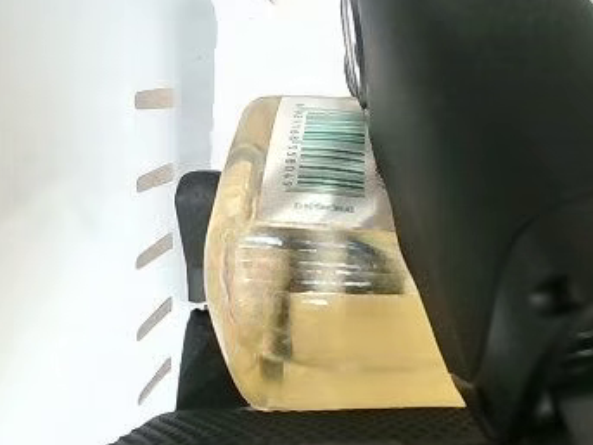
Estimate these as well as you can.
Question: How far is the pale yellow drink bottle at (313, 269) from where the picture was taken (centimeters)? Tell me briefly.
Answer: About 7.6 centimeters.

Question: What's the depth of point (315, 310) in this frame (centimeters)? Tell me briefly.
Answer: Around 7.8 centimeters.

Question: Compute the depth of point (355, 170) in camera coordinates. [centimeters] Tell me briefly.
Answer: Approximately 7.8 centimeters.

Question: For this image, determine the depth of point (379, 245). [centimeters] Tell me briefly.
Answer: That's 7.3 centimeters.

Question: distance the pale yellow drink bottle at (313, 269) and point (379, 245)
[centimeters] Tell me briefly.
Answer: About 1.0 centimeters.

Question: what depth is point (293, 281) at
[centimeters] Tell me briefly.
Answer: Depth: 7.8 centimeters.

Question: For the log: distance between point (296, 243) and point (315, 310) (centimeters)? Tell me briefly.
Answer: ~1.1 centimeters

